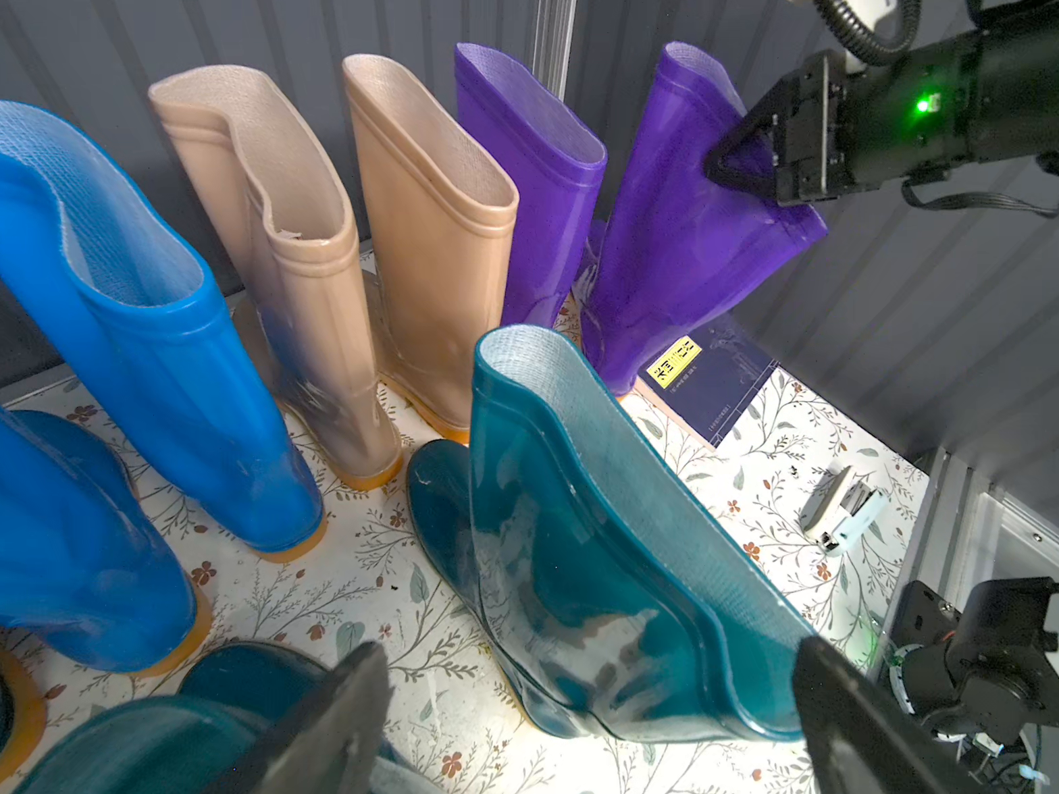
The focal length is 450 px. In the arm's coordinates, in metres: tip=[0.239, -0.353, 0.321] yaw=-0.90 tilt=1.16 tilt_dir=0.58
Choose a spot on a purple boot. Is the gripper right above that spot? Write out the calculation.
Purple boot: at (514, 115)
Spot straight below the gripper: (503, 756)
Gap right in the picture ≈ -0.046 m (measured parallel to the ground, though from here the point appears right of the landing spot)
Gap up in the picture ≈ 0.309 m
Picture right, in the arm's axes = (cos(yaw), sin(yaw)) = (cos(-0.90), sin(-0.90)) = (0.622, -0.783)
Picture up, in the arm's axes = (-sin(yaw), cos(yaw)) = (0.783, 0.622)
Move = gap right * picture right + gap up * picture up = -0.046 * (0.622, -0.783) + 0.309 * (0.783, 0.622) = (0.213, 0.228) m
Target = tip + move = (0.239, -0.353) + (0.213, 0.228) = (0.452, -0.125) m
Distance to move = sqrt(0.213^2 + 0.228^2) = 0.312 m
Lined up (within 0.02 m)? 0.312 >= 0.02, so no
